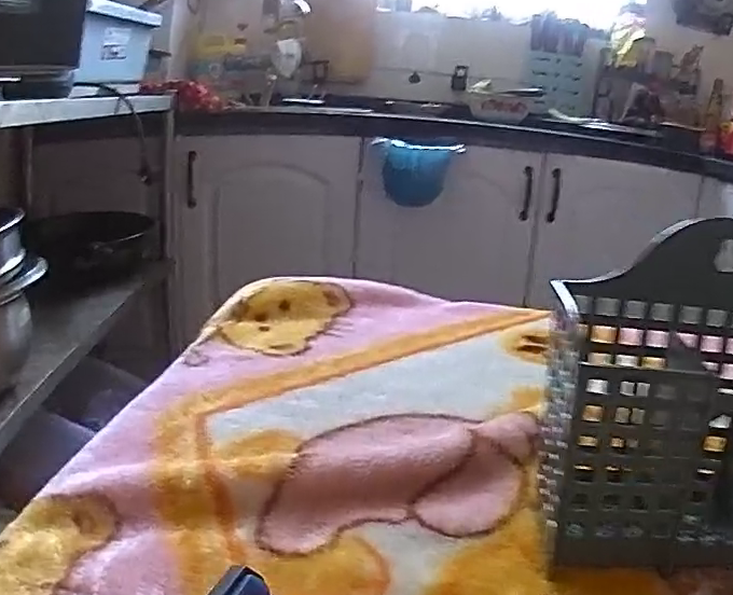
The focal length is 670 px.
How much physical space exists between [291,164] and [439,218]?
1.162 feet

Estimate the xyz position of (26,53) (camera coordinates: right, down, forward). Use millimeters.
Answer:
(-343, -243, 559)

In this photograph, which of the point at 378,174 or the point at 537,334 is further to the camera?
the point at 378,174

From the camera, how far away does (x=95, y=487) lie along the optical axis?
0.334 meters

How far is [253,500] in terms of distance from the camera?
33.2 centimetres

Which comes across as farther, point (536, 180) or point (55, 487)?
point (536, 180)

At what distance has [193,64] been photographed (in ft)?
5.941

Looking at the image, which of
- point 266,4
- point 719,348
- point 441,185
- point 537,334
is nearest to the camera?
point 719,348

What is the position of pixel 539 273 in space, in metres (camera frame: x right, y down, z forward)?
(0.406, -0.061, 1.539)

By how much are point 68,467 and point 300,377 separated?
19.1 cm

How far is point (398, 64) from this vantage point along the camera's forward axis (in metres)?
1.945

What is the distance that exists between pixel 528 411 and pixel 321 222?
1118 millimetres

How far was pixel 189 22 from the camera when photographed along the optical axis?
1744 mm

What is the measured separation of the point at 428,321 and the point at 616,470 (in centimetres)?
37.2

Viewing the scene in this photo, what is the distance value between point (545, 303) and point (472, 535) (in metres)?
1.315

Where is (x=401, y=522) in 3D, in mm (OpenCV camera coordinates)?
(15, 111, 319)

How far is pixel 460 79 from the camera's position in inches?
75.34

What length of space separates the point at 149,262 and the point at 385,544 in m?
1.194

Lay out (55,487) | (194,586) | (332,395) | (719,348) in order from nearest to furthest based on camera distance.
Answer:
(194,586), (719,348), (55,487), (332,395)

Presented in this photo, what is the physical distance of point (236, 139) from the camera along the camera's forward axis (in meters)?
1.435

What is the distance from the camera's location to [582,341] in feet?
0.817

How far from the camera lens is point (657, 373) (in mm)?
247
